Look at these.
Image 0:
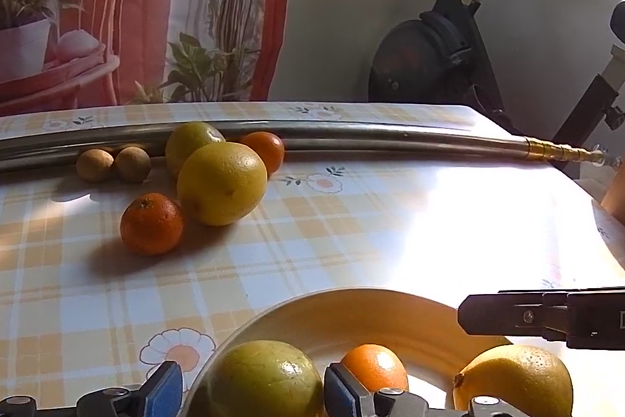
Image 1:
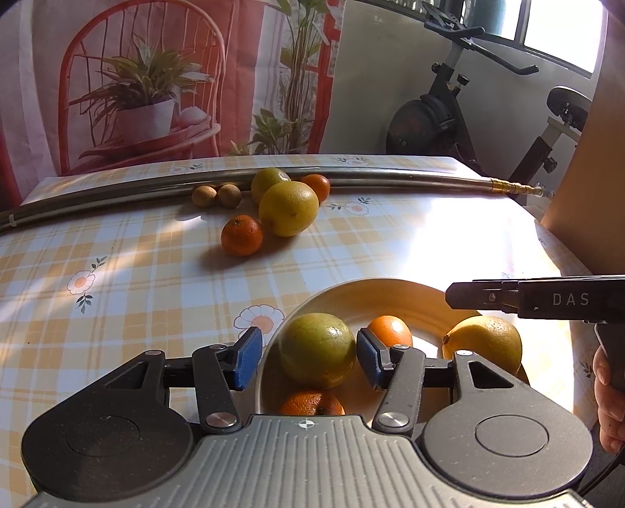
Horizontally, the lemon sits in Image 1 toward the right.
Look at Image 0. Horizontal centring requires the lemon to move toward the left.
